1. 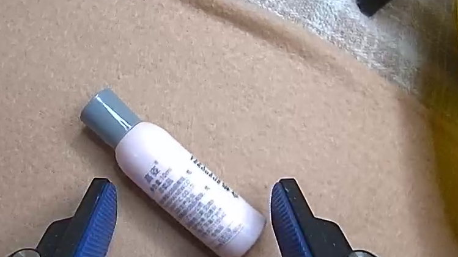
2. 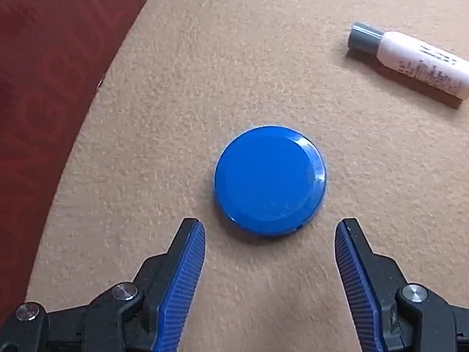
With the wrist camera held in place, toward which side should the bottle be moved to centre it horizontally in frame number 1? Right.
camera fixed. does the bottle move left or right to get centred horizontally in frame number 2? Left.
